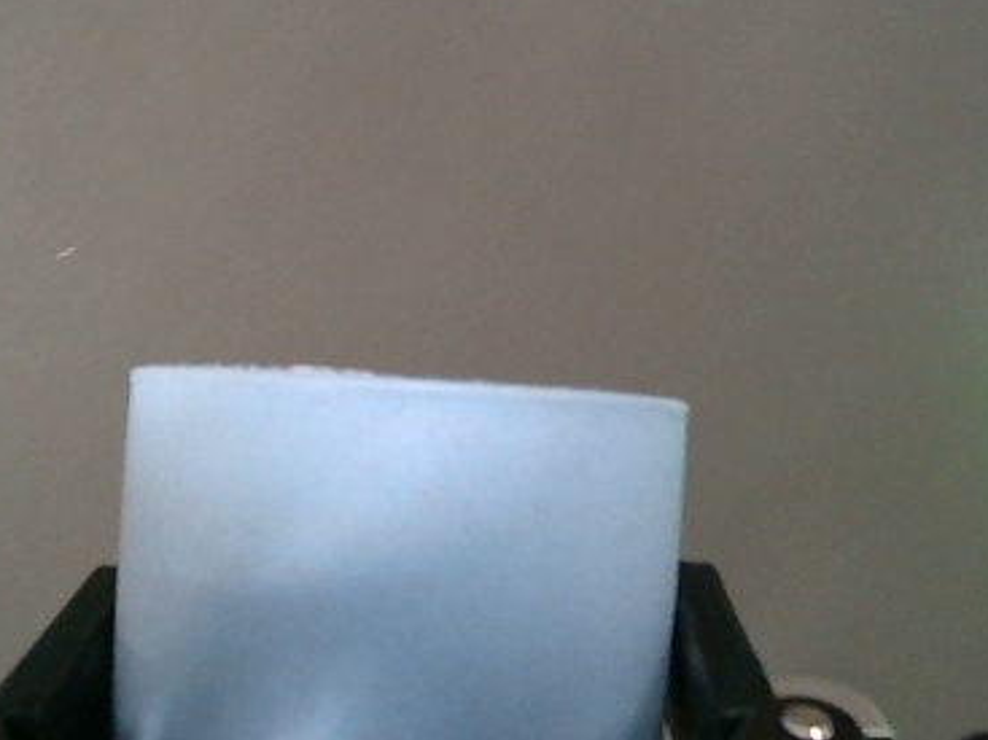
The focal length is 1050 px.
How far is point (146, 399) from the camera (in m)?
0.123
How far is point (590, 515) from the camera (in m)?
0.116
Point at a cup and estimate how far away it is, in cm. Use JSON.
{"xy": [394, 596], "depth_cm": 10.8}
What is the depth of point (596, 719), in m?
0.120
